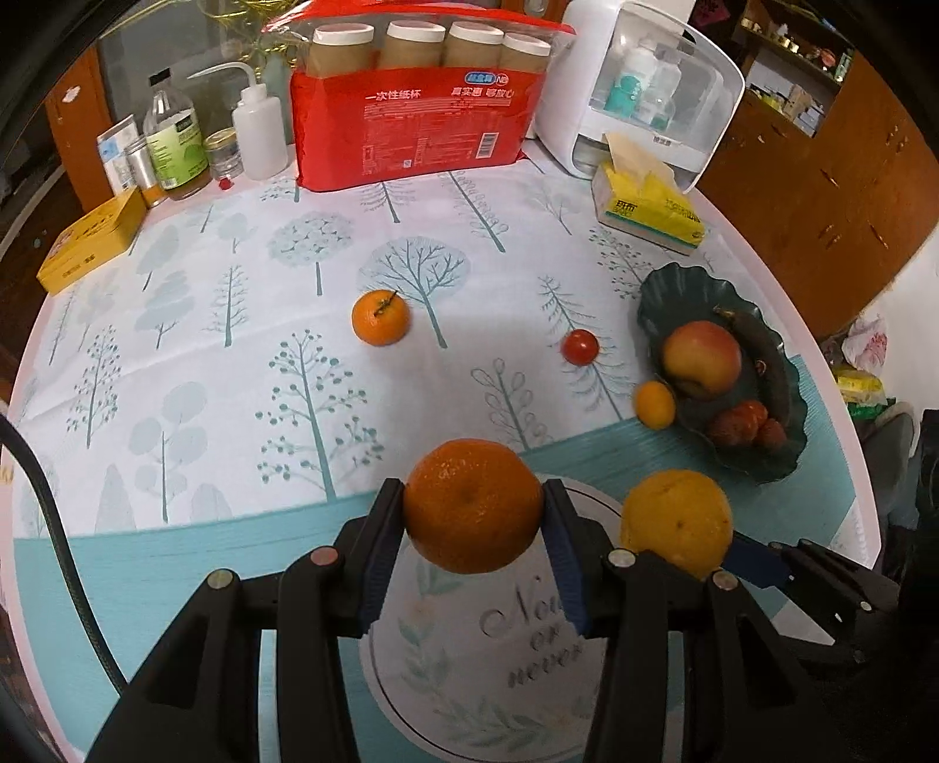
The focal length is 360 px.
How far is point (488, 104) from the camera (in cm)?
29.4
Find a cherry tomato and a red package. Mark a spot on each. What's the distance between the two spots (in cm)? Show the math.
Cherry tomato: at (578, 348), depth ≈ 25.3 cm
Red package: at (370, 125), depth ≈ 26.9 cm
Offset in the image plane ≈ 28.9 cm
Depth offset = 26.9 - 25.3 = 1.6 cm
Total distance = √(offset in the image plane² + depth offset²) = √(28.9² + 1.6²) = 28.9 cm
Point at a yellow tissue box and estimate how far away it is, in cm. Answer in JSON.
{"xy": [650, 210], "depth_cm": 33.6}
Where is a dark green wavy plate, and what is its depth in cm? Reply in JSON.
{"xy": [676, 295], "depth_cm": 31.5}
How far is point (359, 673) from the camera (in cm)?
15.6
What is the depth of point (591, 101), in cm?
30.2
